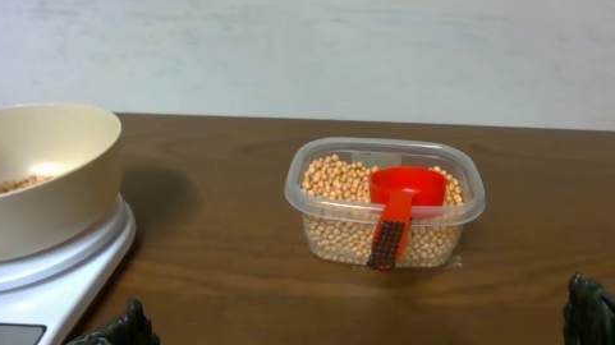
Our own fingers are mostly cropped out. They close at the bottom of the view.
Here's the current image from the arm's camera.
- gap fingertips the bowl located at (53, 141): 39.5cm.
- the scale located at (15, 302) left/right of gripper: Left.
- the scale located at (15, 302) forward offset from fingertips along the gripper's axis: 14.6cm.
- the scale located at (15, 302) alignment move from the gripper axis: 22.5cm left and 11.7cm down.
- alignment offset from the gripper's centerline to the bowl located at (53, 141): 27.0cm left and 4.9cm down.
